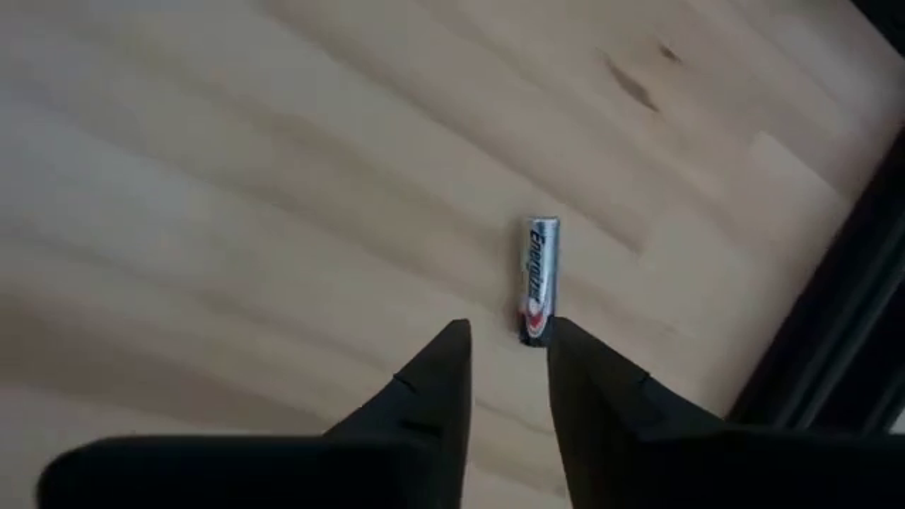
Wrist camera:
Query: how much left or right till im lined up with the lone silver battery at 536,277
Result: That's 2.0 cm right.
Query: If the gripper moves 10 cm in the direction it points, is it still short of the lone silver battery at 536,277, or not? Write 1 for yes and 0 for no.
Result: 0
